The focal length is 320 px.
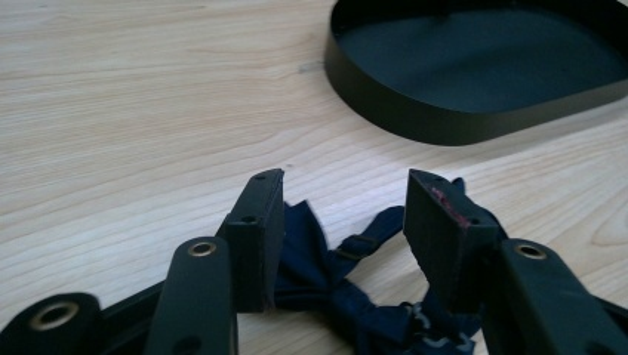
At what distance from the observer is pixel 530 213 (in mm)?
184

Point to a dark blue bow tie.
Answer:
(326,278)

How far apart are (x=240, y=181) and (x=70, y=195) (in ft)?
0.27

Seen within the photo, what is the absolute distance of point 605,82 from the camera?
0.892 feet

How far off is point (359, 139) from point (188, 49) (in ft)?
0.46

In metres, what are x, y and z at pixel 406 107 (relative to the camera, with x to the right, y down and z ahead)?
(0.054, -0.042, 0.189)

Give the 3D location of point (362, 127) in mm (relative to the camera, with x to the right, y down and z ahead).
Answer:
(31, -32, 207)

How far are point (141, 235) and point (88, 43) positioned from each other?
6.28 inches

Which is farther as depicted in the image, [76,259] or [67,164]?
[67,164]

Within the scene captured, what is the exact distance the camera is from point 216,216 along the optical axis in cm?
15.9

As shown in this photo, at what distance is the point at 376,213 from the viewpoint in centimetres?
17.2

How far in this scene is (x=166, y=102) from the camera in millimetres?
199

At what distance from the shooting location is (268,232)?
8.0 cm

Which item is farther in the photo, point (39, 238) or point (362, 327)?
point (39, 238)

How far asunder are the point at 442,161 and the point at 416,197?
11.5cm

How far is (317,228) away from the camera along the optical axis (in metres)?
0.14

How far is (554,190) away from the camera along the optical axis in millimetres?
198

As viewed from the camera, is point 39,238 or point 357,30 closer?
point 39,238
